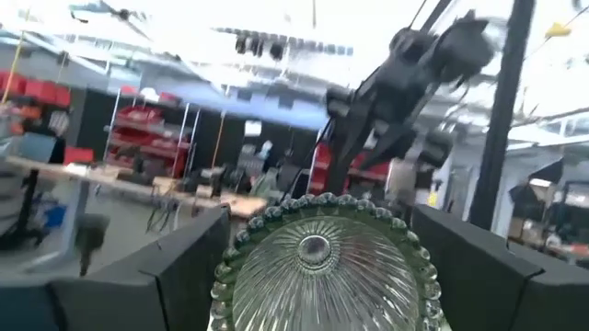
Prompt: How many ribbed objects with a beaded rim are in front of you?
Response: Just one.

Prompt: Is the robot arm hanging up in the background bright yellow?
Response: No, the robot arm in the background is black or dark grey.

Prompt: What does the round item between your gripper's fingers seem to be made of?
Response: It seems to be made of clear glass or a glass-like plastic.

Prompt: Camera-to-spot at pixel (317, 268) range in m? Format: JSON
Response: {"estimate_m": 0.095}

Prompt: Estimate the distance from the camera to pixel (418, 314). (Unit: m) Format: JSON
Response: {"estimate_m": 0.089}

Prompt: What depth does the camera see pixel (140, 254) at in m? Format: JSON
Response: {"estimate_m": 0.067}

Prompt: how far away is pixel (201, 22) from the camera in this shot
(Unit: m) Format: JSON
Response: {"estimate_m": 3.741}

